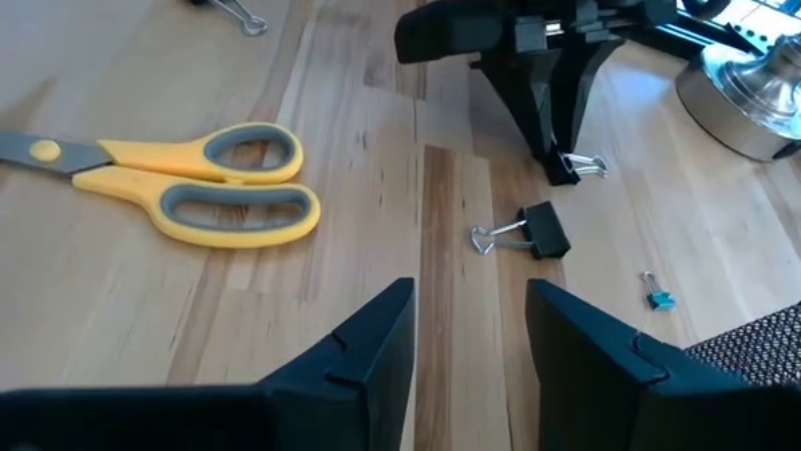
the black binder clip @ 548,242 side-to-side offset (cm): right: 5.4
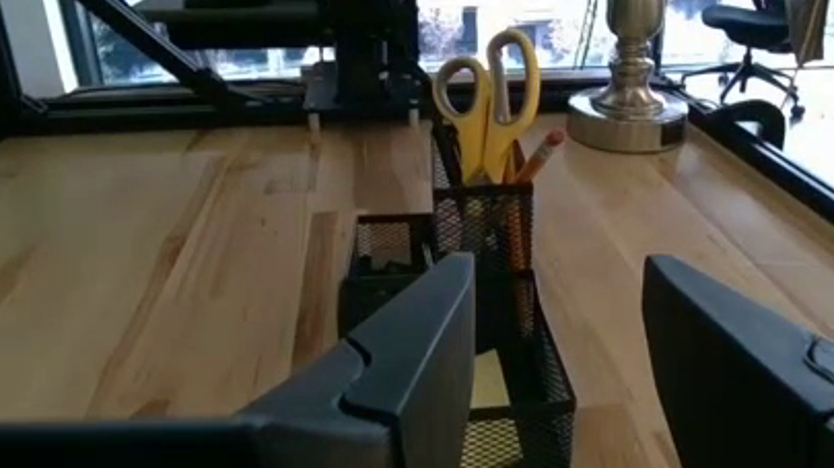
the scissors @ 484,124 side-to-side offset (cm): left: 2.4
